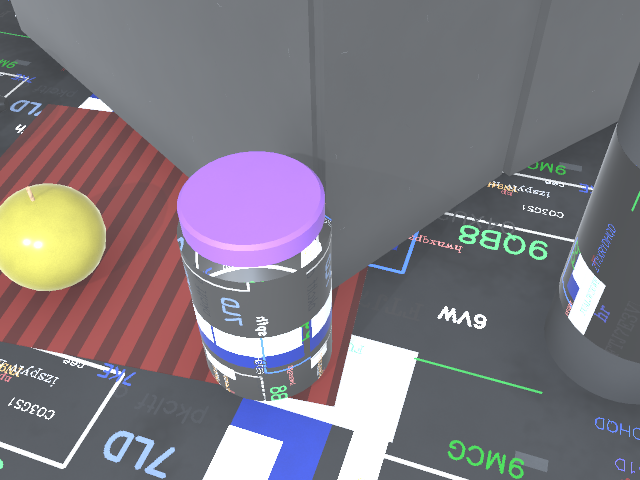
Tell me the distance between the camera and the spot at pixel x=196, y=162. Measure in inches. A rough figure will do. Number only. Answer: 20
Can you tell how far the jar at x=259, y=272 is from the camera? Measure in inches. A rough figure will do. Number only. Answer: 12
Checking: how far is the spot at pixel x=561, y=103 from my camera right now? Measure in inches. A rough figure will do. Number only. Answer: 20
Is the camera more than 34 in away from the spot at pixel x=266, y=42? Answer: No.
The spot at pixel x=207, y=62 — depth? Measure in inches. A rough figure will do. Number only. Answer: 16
does the spot at pixel x=286, y=270 sit closer to the lens than the spot at pixel x=448, y=417 does Answer: Yes.
the depth at the spot at pixel x=74, y=258? Measure in inches. A rough figure will do. Number only. Answer: 17
Distance between the spot at pixel x=561, y=103 and the jar at x=259, y=272 please
Measure in inches. A rough figure will do. Number only. Answer: 12
